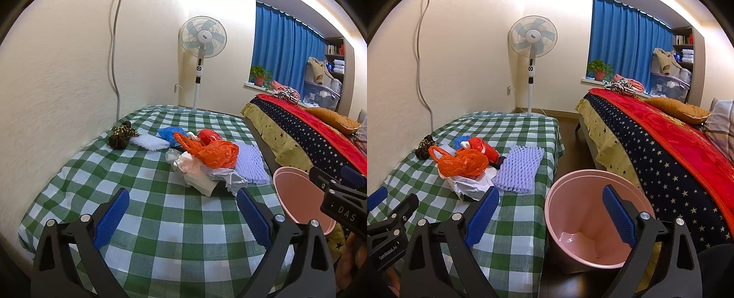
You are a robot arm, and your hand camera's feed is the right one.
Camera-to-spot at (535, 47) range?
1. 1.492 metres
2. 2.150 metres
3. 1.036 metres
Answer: 3
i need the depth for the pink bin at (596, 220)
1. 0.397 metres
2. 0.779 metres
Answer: 1
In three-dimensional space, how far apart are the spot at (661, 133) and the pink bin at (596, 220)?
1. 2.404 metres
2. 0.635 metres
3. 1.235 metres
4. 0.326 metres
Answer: 4
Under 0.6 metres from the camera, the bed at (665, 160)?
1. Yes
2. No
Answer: 1
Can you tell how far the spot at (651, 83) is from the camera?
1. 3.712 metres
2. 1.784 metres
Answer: 2
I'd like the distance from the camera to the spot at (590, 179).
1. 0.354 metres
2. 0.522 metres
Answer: 1
